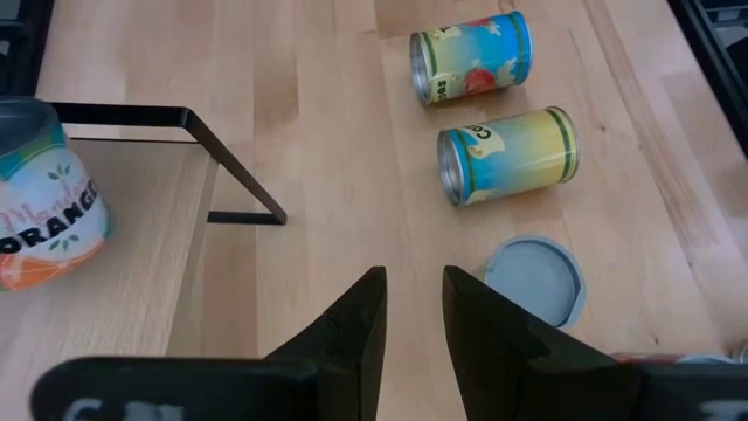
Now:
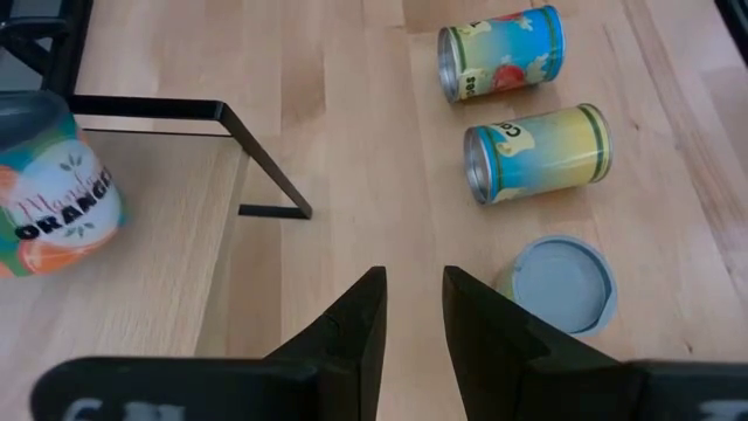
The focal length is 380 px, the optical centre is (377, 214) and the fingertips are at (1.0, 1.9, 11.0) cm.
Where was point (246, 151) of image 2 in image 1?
[214, 157]
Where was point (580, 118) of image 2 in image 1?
[548, 121]
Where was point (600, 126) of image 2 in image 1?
[567, 128]
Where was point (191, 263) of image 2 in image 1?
[157, 274]
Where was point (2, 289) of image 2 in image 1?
out of view
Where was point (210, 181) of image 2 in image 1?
[178, 189]
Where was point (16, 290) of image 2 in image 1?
out of view
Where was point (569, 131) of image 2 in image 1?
[538, 133]
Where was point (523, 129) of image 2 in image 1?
[493, 131]
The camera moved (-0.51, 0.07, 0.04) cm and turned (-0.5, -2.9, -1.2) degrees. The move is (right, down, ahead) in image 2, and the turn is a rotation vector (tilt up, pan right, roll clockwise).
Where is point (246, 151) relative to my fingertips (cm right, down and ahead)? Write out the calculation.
Same point in image 1: (214, 157)
Lens distortion: small
Corrected for the turn = (214, 157) rotated by (0.5, 2.9, 1.2) degrees = (237, 152)
Shift in x = 237 − 246 = -9 px, too small to triangulate
Depth by eye ≈ 21.8 cm
Right of the camera = (x − centre x) × depth / focal length = (246 − 377) × 21.8 / 380 = -7.5 cm
Down from the camera = (y − centre y) × depth / focal length = (151 − 214) × 21.8 / 380 = -3.6 cm
From the fingertips = (right, down, depth) − fingertips = (-7.5, -3.6, 21.8) − (1.0, 1.9, 11.0) = (-8.5, -5.5, 10.8) cm
If I closed now, would that point be between the fingertips? no
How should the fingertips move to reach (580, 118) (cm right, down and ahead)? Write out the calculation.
Same point in image 1: (548, 121)
Lens distortion: small
Corrected for the turn = (548, 121) rotated by (0.5, 2.9, 1.2) degrees = (574, 119)
Shift in x = 574 − 580 = -6 px, too small to triangulate
Depth by eye ≈ 29.8 cm
Right of the camera ≈ 16.1 cm
Down from the camera ≈ -7.6 cm
From the fingertips = (right, down, depth) − fingertips = (16.1, -7.6, 29.8) − (1.0, 1.9, 11.0) = (15.1, -9.5, 18.8) cm
If I closed now, would that point be between the fingertips? no
